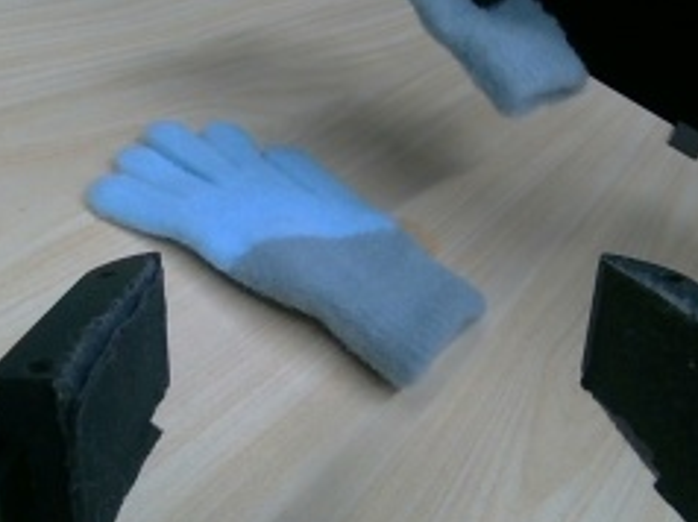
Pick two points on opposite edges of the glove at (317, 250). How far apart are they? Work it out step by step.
Actual span ≈ 13.1 cm
Opposite edges: (136, 145), (458, 332)
Span in pixels = √((458 - 136)² + (332 - 145)²) = 372 px
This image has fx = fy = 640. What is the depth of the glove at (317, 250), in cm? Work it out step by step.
Distance = focal length · actual span / span in pixels = 640 · 13.1 / 372 = 22.5 cm
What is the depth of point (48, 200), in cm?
20.6
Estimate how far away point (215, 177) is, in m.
0.229
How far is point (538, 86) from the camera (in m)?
0.216
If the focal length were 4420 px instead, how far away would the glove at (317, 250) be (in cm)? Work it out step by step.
Distance = focal length · actual span / span in pixels = 4420 · 13.1 / 372 = 155.7 cm
